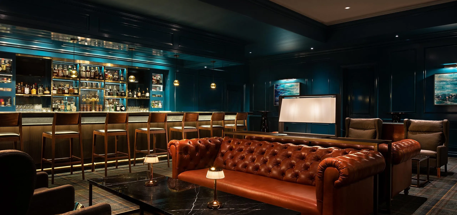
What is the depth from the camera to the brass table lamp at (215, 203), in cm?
211.1
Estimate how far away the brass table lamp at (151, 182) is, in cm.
274.2
